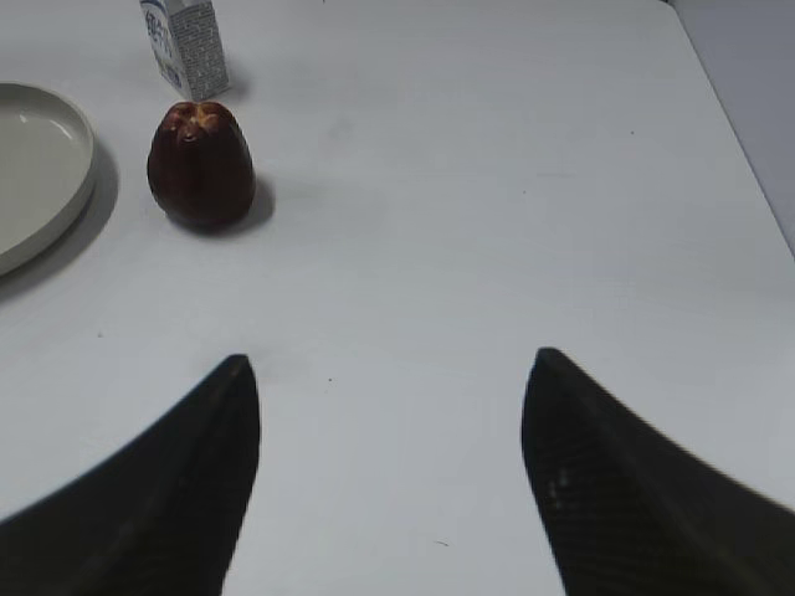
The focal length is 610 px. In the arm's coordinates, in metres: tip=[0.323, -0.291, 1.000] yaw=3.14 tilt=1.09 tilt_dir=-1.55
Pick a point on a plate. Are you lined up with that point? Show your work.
Plate: at (45, 130)
Spot straight below the gripper: (404, 591)
Gap right in the image: about -0.251 m
Gap up in the image: about 0.304 m
Image right, in the arm's axes = (cos(yaw), sin(yaw)) = (cos(3.14), sin(3.14)) = (-1.000, 0.002)
Image up, in the arm's axes = (-sin(yaw), cos(yaw)) = (-0.002, -1.000)
Move = gap right * image right + gap up * image up = -0.251 * (-1.000, 0.002) + 0.304 * (-0.002, -1.000) = (0.250, -0.305) m
Goal = tip + move = (0.323, -0.291) + (0.250, -0.305) = (0.573, -0.596) m
Distance to move = sqrt(0.250^2 + (-0.305)^2) = 0.394 m
Lined up (within 0.02 m)? 0.394 >= 0.02, so no
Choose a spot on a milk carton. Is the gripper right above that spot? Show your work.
Milk carton: at (180, 25)
Spot straight below the gripper: (404, 591)
Gap right in the image: about -0.153 m
Gap up in the image: about 0.363 m
Image right, in the arm's axes = (cos(yaw), sin(yaw)) = (cos(3.14), sin(3.14)) = (-1.000, 0.002)
Image up, in the arm's axes = (-sin(yaw), cos(yaw)) = (-0.002, -1.000)
Move = gap right * image right + gap up * image up = -0.153 * (-1.000, 0.002) + 0.363 * (-0.002, -1.000) = (0.152, -0.363) m
Goal = tip + move = (0.323, -0.291) + (0.152, -0.363) = (0.475, -0.654) m
Distance to move = sqrt(0.152^2 + (-0.363)^2) = 0.394 m
Lined up (within 0.02 m)? 0.394 >= 0.02, so no
